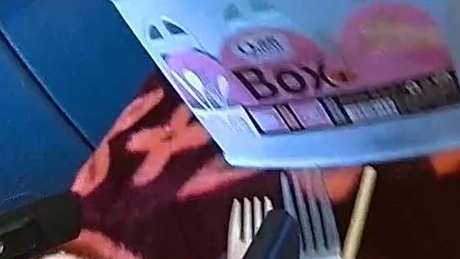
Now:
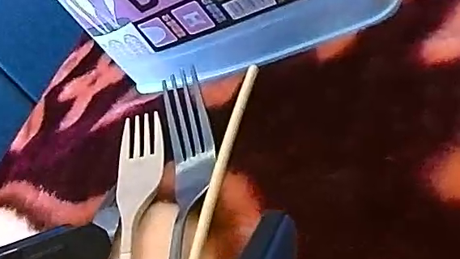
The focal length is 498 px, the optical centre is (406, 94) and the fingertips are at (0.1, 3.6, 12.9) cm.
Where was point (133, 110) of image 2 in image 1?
[233, 188]
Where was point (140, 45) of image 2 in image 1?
[245, 126]
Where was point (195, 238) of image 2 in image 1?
out of view
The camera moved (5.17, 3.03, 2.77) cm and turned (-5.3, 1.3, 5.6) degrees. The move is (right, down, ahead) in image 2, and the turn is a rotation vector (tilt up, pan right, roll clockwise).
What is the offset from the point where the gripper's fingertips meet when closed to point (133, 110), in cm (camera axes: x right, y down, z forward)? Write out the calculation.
Match in image 1: (233, 188)
Lens distortion: too large to triangulate
Depth by eye ≈ 27.2 cm
Right of the camera ≈ -16.8 cm
Down from the camera ≈ 1.0 cm
From the fingertips = (right, down, depth) - fingertips = (-16.8, 1.0, 27.2) - (0.1, 3.6, 12.9) = (-16.9, -2.6, 14.3) cm
Is that point where the fingertips would close? no
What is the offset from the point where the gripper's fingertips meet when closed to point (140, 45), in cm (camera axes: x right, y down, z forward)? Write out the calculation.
Match in image 1: (245, 126)
Lens distortion: too large to triangulate
Depth by eye ≈ 25.5 cm
Right of the camera ≈ -15.2 cm
Down from the camera ≈ -2.8 cm
From the fingertips = (right, down, depth) - fingertips = (-15.2, -2.8, 25.5) - (0.1, 3.6, 12.9) = (-15.3, -6.4, 12.6) cm
Is that point where the fingertips would close? no
